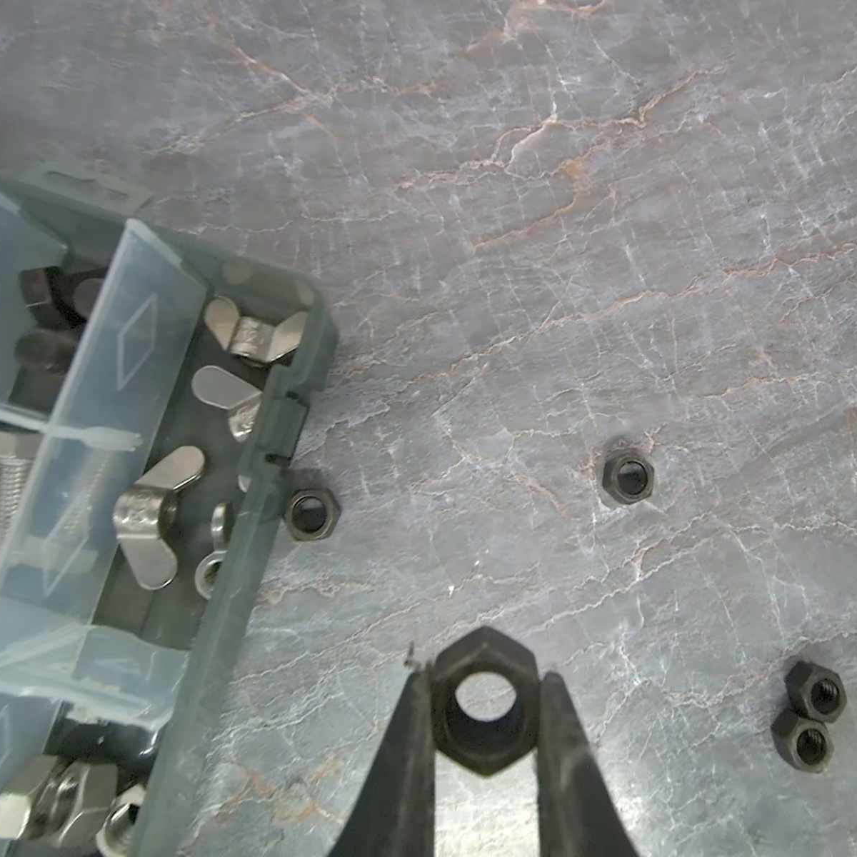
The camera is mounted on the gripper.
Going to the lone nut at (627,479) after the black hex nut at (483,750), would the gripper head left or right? Right.
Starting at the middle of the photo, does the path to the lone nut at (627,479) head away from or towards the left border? Away from.
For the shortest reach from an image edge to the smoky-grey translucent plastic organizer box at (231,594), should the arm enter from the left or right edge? Left.
